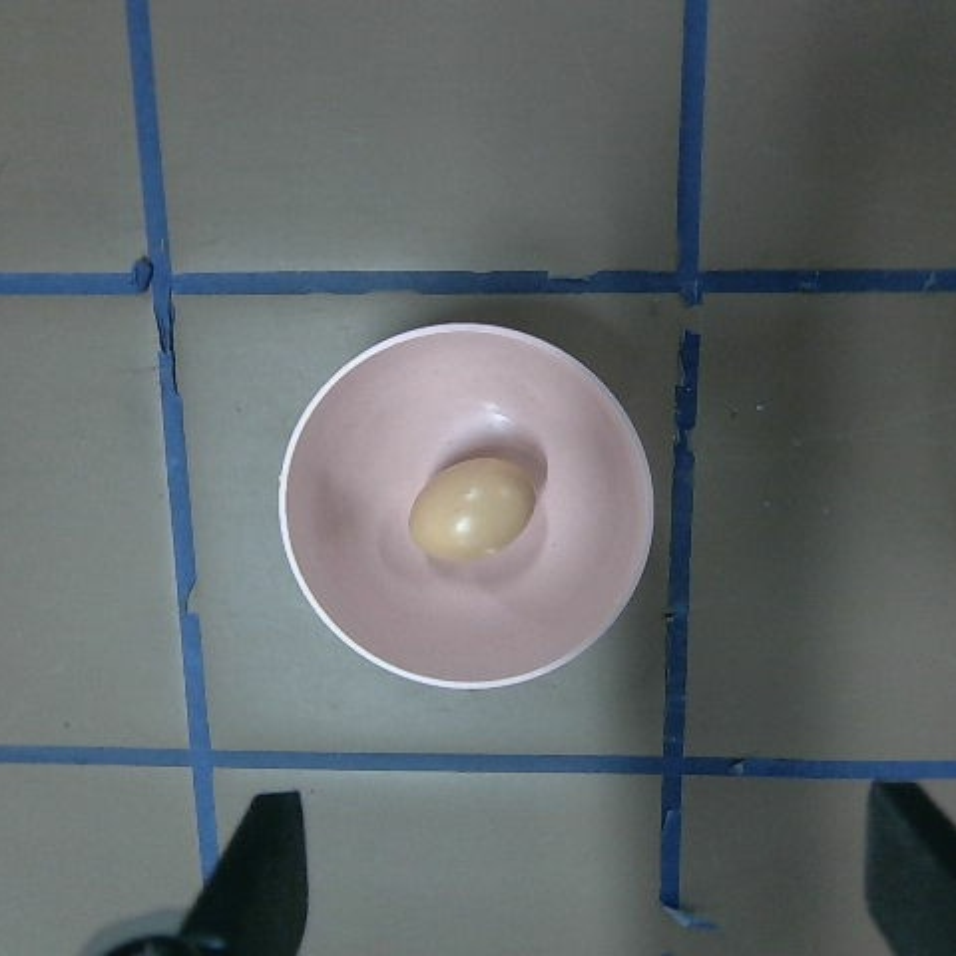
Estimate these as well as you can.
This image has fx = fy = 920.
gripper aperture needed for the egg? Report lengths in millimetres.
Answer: 57
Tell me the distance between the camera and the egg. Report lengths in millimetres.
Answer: 399
